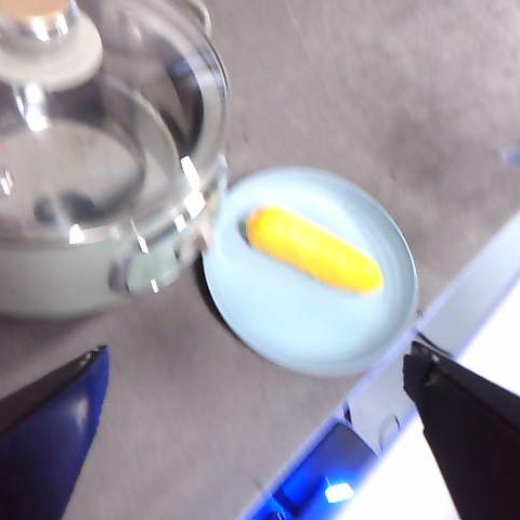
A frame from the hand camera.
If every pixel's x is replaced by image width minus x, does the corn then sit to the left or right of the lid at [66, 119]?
left

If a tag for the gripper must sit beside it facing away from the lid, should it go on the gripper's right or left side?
right

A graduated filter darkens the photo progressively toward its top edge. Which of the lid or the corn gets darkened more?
the lid

